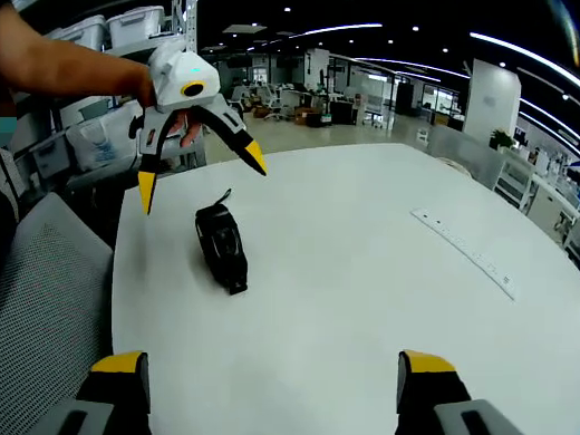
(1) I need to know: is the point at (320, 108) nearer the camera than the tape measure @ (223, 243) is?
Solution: no
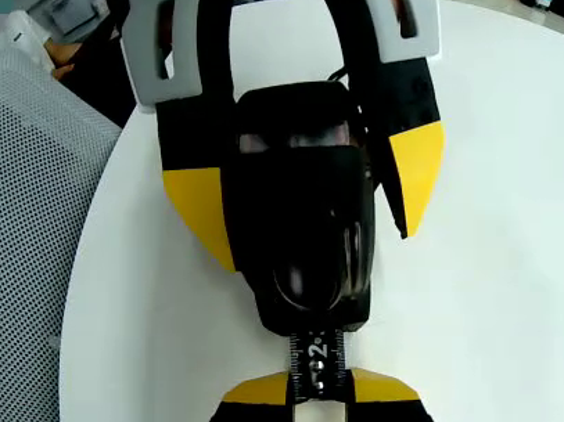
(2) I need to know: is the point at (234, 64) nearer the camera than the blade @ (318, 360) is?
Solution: no
